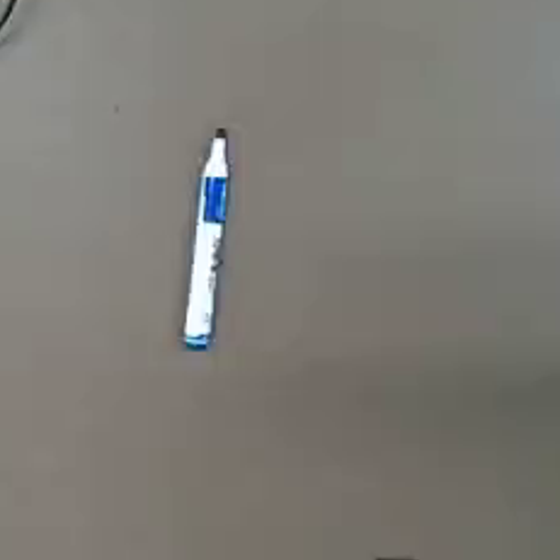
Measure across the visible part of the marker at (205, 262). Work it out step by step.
Actual span ≈ 13.6 cm
Endpoints: (196, 348), (220, 129)
Apparent span = sqrt((220 - 196)^2 + (348 - 129)^2) = 220 px
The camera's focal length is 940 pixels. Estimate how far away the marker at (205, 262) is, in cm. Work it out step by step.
Depth = focal length * actual span / apparent span = 940 * 13.6 / 220 = 58.1 cm
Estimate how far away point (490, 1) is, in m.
0.566
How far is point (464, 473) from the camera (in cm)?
59.5
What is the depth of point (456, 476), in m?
0.596
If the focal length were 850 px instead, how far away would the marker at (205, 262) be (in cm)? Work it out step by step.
Depth = focal length * actual span / apparent span = 850 * 13.6 / 220 = 52.5 cm
